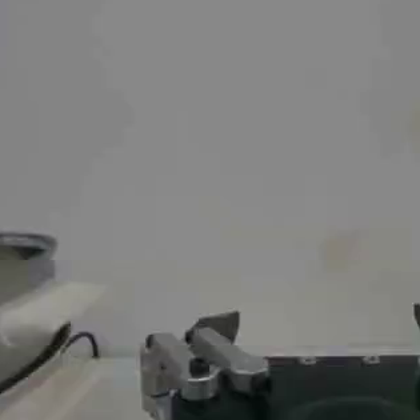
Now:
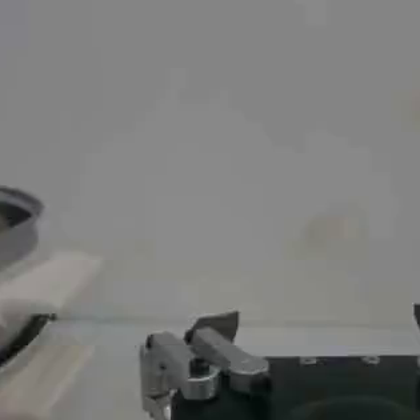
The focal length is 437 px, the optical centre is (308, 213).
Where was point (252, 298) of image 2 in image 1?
[277, 321]
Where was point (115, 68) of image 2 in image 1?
[133, 120]
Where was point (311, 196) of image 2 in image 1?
[323, 217]
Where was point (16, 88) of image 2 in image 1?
[52, 148]
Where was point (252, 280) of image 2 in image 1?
[276, 304]
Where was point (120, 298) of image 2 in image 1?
[155, 329]
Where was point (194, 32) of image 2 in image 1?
[198, 78]
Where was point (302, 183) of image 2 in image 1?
[312, 205]
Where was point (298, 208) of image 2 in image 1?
[311, 230]
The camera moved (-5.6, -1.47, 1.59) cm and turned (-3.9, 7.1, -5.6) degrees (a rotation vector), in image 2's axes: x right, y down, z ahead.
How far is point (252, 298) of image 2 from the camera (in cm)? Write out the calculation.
In image 1: (277, 321)
Lens distortion: small
With the camera's turn undone = (277, 321) rotated by (3.9, -7.1, 5.6) degrees = (214, 285)
Shift in x = 214 − 252 = -38 px
Pixels from centre = 214 − 308 = -94 px
Depth = (focal length × move right − pixels from centre × move ahead) ÷ shift = (437 × (-5.6) − (-94) × 1.59) ÷ (-38) = (-2447.2 − (-149.46)) ÷ (-38) = -2297.74 ÷ (-38) = 60.5 cm
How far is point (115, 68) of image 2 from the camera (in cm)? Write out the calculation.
In image 1: (133, 120)
Lens distortion: small
With the camera's turn undone = (133, 120) rotated by (3.9, -7.1, 5.6) degrees = (75, 61)
Shift in x = 75 − 115 = -40 px
Pixels from centre = 75 − 308 = -233 px
Depth = (focal length × move right − pixels from centre × move ahead) ÷ shift = (437 × (-5.6) − (-233) × 1.59) ÷ (-40) = (-2447.2 − (-370.47)) ÷ (-40) = -2076.73 ÷ (-40) = 51.9 cm
